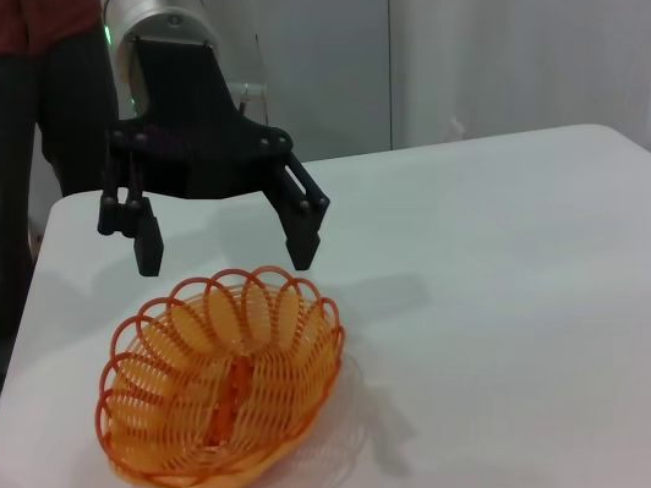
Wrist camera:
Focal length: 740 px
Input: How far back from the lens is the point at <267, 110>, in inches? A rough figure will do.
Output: around 78 inches
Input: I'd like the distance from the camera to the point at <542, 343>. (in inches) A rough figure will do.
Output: around 21 inches
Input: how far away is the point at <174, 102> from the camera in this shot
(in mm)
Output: around 374 millimeters
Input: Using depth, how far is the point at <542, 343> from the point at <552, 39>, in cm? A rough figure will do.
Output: around 78 centimeters
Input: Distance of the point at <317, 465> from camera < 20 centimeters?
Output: no
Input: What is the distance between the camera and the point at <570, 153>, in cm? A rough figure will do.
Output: around 80 centimeters
